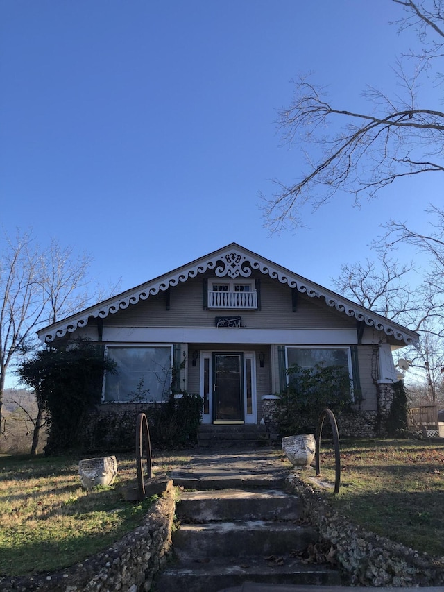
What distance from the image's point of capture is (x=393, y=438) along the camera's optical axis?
38.4ft

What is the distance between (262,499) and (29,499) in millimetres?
3080

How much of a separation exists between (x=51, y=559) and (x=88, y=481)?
255 centimetres

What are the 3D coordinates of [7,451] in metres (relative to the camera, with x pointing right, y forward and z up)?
(-8.70, 17.59, -6.30)

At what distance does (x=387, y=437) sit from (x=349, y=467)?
524 cm

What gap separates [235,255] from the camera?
12.8 m

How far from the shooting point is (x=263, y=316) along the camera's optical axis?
12852mm

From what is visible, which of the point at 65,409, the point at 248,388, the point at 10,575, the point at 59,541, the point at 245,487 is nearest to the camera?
the point at 10,575

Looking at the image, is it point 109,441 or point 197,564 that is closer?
point 197,564

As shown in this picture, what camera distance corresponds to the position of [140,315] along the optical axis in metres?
12.6

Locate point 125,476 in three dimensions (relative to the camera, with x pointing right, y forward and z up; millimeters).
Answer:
(-1522, 6832, -2838)

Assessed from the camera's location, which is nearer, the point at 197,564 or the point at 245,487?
the point at 197,564

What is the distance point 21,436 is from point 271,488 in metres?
17.6

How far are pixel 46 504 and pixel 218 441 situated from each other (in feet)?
19.4

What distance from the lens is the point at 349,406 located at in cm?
1206

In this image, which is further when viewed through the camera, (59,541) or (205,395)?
(205,395)

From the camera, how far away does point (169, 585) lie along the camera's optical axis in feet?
12.4

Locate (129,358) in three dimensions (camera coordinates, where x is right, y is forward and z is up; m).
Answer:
(-2.65, 12.42, -1.79)

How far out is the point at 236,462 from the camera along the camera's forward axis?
7922 mm

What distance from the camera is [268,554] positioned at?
4.35 m

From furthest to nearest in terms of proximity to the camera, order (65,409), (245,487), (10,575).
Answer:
(65,409) > (245,487) > (10,575)

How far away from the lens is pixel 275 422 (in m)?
11.7

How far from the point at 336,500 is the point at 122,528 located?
2333mm
